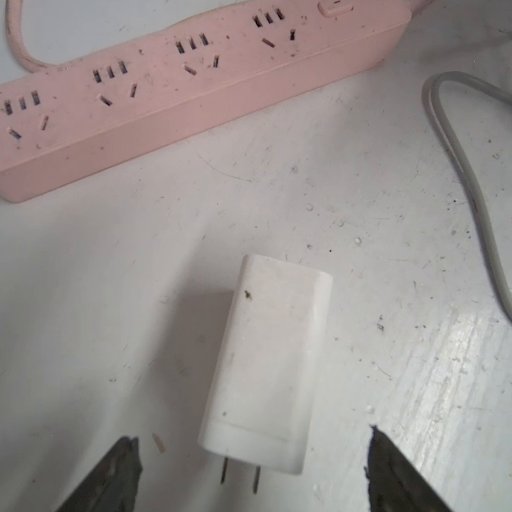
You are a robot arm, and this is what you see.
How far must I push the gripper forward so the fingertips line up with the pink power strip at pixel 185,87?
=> 114 millimetres
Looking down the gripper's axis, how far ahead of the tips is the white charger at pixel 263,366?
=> 13 millimetres
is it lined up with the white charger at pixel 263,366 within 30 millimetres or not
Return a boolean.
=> True
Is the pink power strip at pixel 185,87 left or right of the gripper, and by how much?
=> 29 millimetres left
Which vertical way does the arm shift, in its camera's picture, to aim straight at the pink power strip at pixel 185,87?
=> Up
